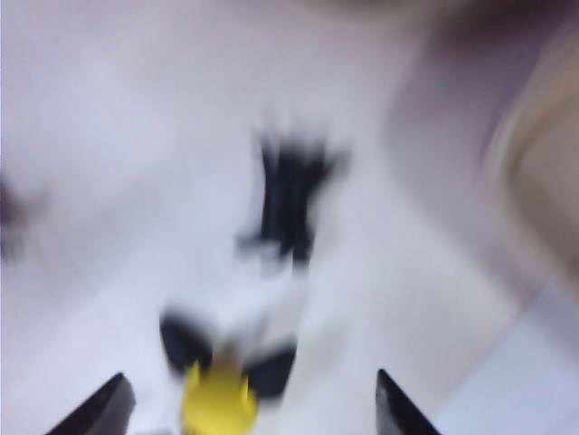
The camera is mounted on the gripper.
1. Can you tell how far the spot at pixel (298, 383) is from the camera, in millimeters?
198 mm.
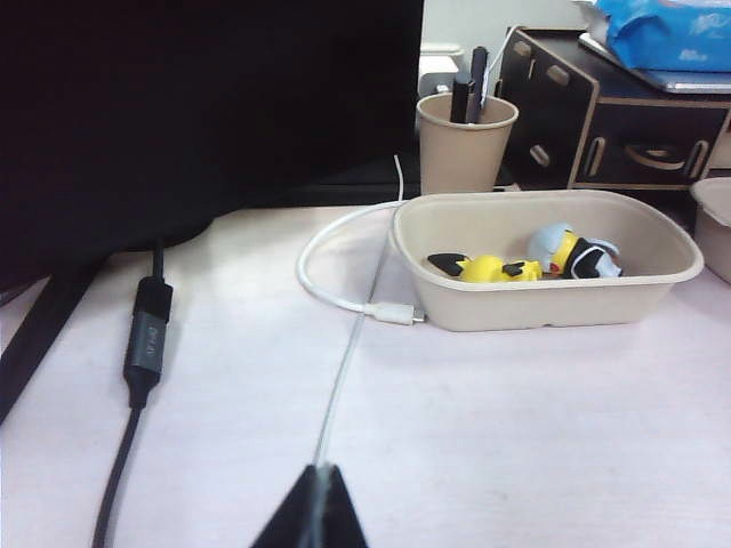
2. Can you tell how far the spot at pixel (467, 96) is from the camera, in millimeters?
345 mm.
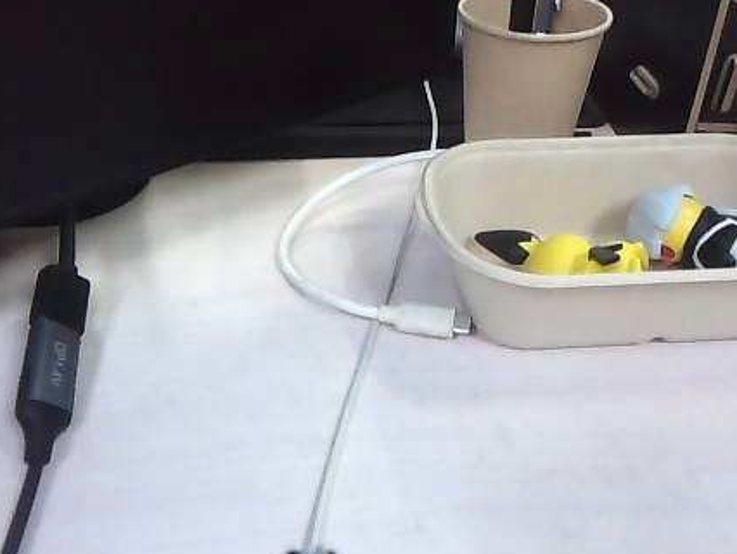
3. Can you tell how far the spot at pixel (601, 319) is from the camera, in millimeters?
311 mm.
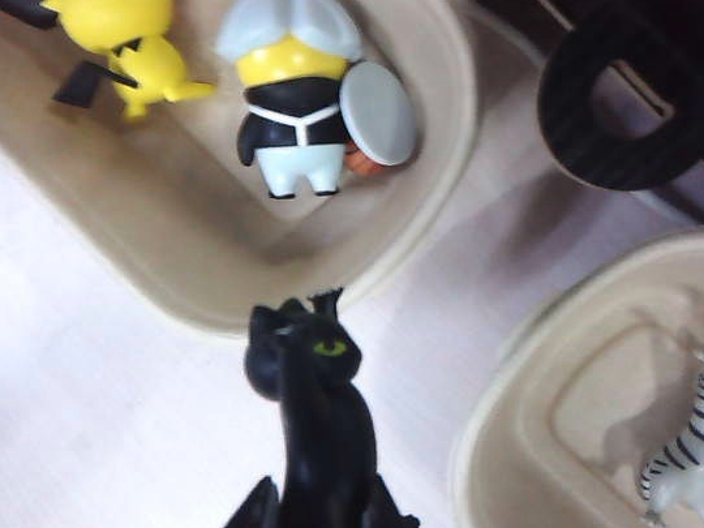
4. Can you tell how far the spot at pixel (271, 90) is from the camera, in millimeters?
170 mm.
